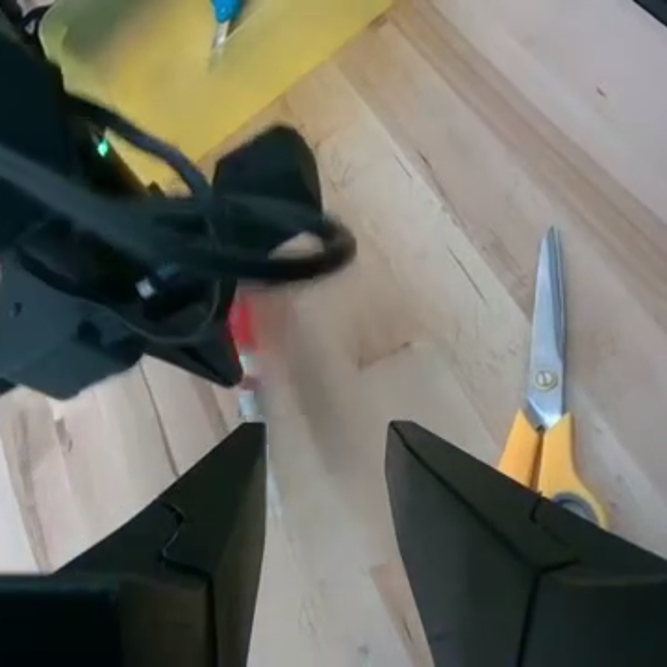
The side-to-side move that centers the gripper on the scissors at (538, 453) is 0.111 m right.
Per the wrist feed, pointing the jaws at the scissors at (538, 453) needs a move down.
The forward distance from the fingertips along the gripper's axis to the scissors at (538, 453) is 0.145 m.
